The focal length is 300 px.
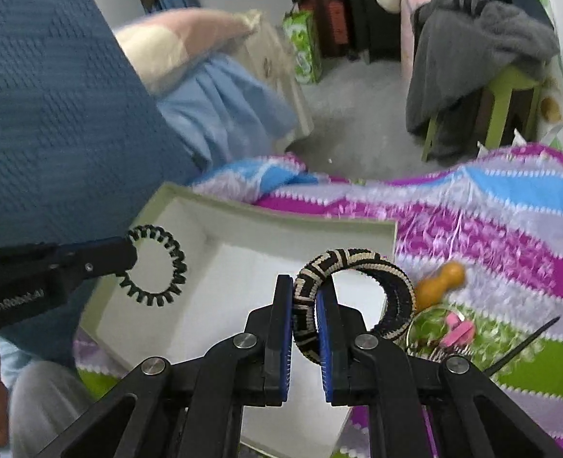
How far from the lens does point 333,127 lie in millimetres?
1120

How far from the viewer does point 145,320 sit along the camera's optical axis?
0.994 ft

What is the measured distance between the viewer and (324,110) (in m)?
1.20

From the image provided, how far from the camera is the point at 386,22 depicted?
43.36 inches

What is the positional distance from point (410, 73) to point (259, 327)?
3.781 feet

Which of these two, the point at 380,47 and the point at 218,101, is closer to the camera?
the point at 218,101

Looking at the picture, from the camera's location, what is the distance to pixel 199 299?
339 mm

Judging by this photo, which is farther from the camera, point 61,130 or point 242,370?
point 61,130

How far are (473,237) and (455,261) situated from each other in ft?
0.17

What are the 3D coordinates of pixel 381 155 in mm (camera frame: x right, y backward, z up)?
(347, -969, 252)

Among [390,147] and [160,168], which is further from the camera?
[390,147]

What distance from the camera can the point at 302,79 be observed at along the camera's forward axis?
1332 mm

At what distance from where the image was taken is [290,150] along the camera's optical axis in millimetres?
1092

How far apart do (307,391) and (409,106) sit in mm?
877

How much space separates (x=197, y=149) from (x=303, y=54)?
3.535 feet

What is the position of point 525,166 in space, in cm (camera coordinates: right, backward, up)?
(33.6, -29.9, 8.0)

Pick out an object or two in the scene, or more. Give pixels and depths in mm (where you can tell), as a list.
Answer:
- dark thin stick (523,345): 205 mm
- white box (264,218): 256 mm
- pink clip (459,331): 223 mm
- hair tie (155,266)

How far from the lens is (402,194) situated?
326 mm
